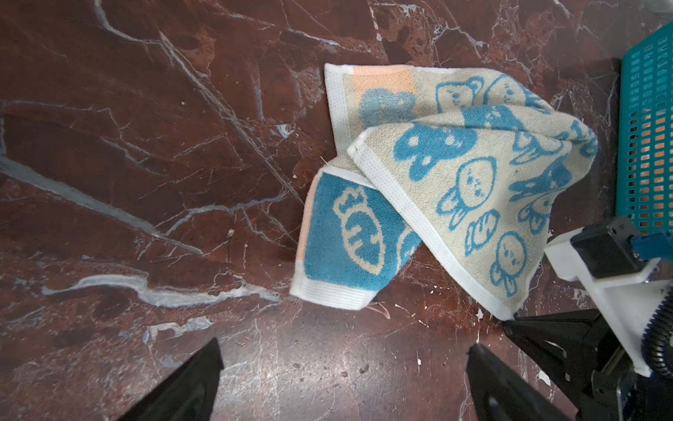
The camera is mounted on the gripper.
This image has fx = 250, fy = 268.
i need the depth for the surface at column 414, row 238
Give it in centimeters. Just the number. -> 19.8
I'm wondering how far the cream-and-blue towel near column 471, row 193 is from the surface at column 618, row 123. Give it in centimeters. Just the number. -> 37.0
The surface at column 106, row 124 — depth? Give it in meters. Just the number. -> 0.154
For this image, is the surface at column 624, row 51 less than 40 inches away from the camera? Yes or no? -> Yes.
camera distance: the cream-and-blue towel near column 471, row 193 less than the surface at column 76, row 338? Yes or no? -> No.
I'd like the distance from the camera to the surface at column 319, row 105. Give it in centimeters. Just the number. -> 20.3
